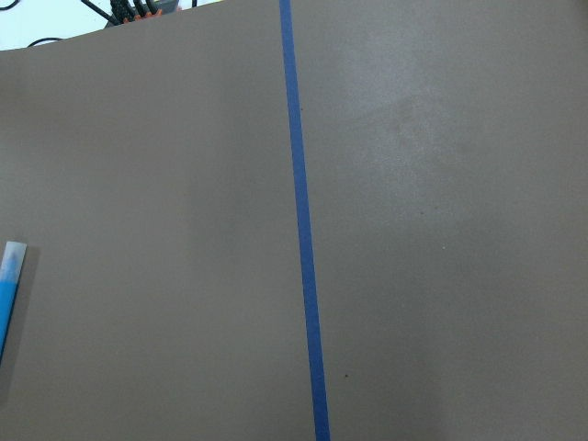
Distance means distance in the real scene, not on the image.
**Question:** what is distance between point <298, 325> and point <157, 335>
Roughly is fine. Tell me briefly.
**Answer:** Roughly 0.11m.

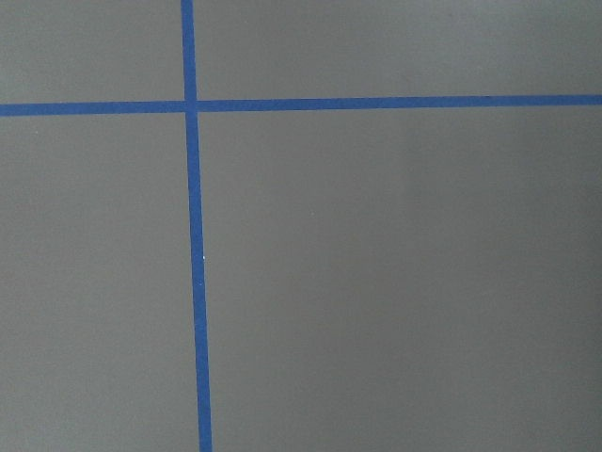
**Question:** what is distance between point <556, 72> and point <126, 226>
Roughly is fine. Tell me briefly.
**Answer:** Roughly 0.42m.

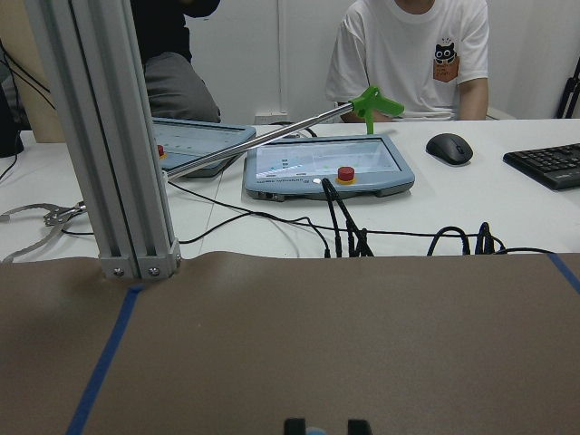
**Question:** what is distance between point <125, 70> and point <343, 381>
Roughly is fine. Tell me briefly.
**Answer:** Roughly 0.27m.

